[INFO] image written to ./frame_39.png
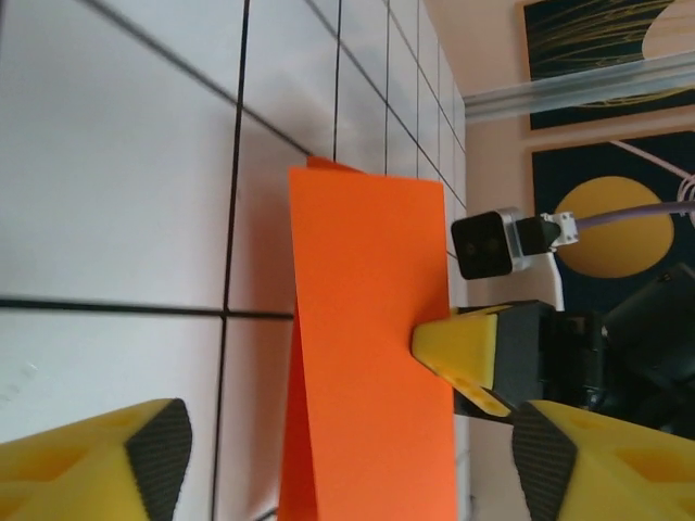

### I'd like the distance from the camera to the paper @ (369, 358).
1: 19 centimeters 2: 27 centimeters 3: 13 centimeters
1

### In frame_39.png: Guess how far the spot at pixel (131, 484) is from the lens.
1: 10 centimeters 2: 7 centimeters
2

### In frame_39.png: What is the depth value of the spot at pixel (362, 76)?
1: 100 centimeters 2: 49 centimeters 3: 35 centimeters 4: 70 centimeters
3

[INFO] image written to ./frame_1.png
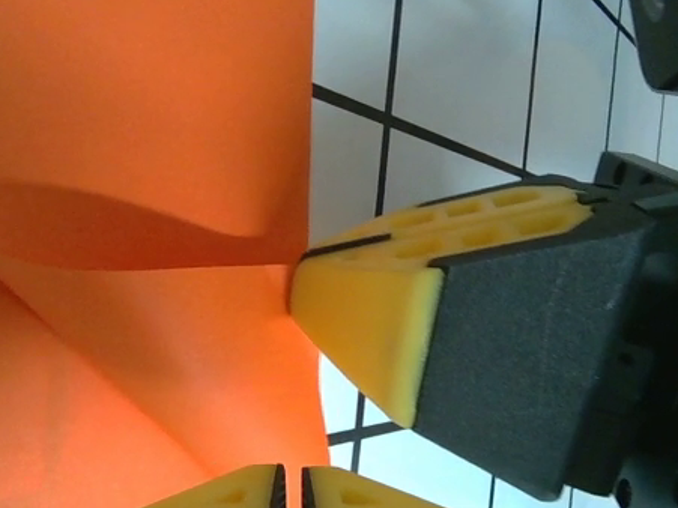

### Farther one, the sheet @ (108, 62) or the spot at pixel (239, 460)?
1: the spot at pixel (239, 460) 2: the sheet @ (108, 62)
1

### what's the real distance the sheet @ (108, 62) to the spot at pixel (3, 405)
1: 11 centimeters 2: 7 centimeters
2

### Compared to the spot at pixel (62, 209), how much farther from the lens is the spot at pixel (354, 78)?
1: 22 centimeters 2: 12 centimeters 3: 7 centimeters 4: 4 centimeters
3

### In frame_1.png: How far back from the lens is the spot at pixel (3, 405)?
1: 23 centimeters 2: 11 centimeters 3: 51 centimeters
2

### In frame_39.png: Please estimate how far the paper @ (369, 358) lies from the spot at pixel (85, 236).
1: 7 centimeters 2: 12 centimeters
2

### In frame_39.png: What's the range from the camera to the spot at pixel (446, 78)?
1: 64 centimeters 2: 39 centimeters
1

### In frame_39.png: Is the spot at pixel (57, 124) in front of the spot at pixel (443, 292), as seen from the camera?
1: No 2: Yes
2

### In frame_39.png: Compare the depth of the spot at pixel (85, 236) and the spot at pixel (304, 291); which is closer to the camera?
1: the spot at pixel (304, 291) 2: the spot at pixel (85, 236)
2

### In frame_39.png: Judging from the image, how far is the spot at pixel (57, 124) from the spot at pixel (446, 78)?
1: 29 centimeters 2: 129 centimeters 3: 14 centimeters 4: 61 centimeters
4

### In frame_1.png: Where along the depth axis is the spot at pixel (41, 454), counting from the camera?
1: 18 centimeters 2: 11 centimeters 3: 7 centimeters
2

